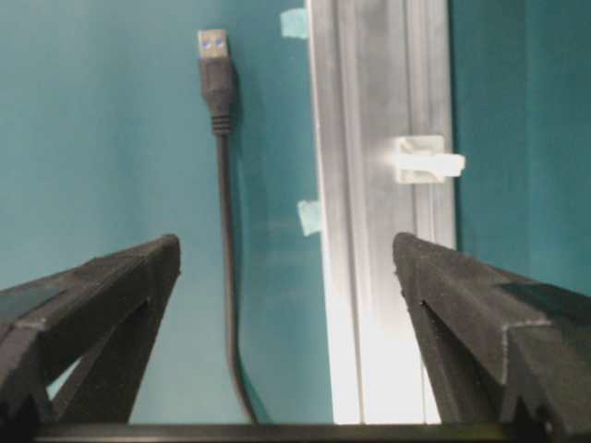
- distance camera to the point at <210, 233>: 29.6 cm.
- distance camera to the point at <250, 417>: 30.9 cm.
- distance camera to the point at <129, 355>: 12.6 cm.
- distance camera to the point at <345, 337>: 27.9 cm.
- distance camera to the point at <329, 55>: 25.8 cm.
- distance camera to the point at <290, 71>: 28.4 cm.
